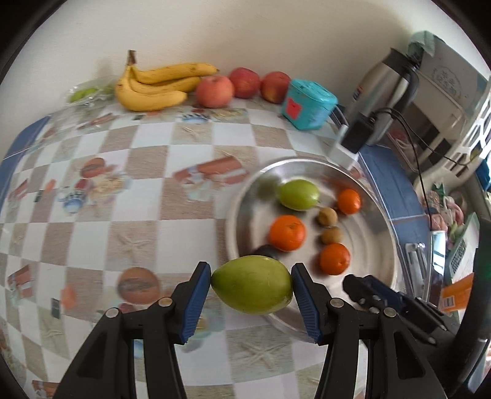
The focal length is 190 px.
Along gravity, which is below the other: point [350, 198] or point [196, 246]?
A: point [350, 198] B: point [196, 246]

B: point [196, 246]

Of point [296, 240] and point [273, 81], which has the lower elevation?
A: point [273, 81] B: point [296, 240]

B: point [296, 240]

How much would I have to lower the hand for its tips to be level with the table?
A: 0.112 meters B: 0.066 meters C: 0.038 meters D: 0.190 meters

B: 0.066 meters

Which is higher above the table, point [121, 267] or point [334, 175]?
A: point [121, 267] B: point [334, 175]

B: point [334, 175]

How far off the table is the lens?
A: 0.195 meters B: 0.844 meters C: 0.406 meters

A: 0.195 meters

